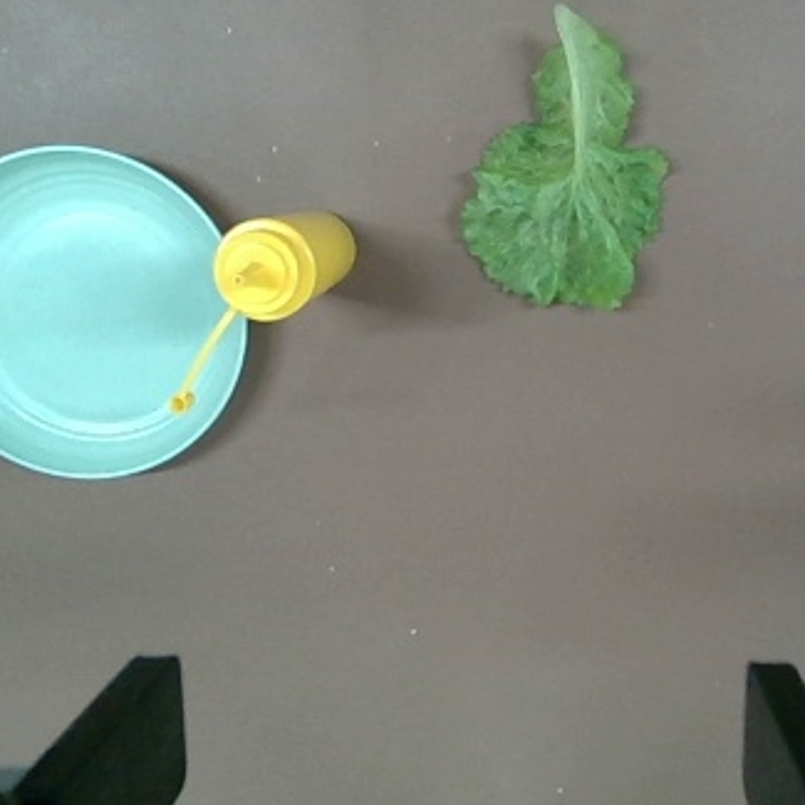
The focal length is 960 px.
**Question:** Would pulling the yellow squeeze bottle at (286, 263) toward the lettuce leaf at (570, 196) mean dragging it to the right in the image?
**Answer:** Yes.

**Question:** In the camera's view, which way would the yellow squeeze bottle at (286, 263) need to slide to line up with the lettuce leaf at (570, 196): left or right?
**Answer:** Right.

